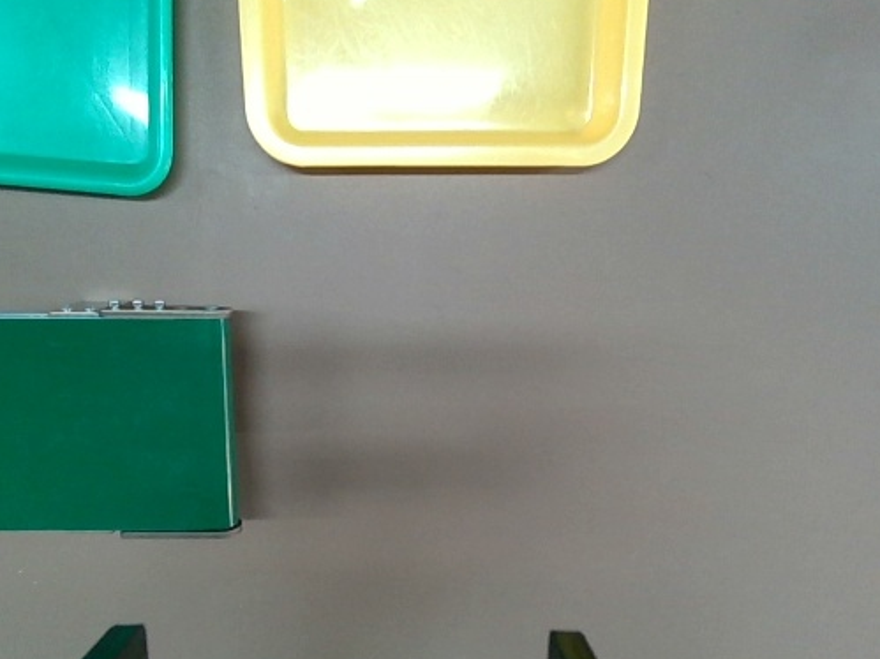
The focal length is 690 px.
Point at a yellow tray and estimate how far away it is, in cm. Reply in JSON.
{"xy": [369, 69], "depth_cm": 46.8}
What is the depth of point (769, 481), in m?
0.561
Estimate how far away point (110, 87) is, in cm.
46.3
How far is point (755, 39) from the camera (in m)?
0.473
